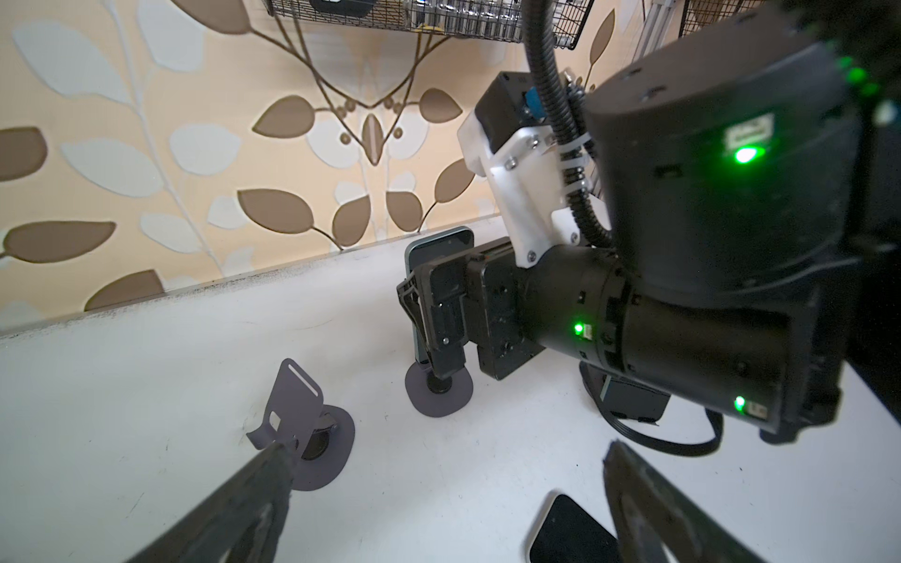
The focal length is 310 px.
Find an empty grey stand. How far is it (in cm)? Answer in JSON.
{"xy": [297, 414], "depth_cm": 27.6}
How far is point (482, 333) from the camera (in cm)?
17.1
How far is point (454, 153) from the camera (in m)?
0.611
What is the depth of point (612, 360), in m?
0.140
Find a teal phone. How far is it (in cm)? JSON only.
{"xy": [439, 247], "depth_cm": 28.5}
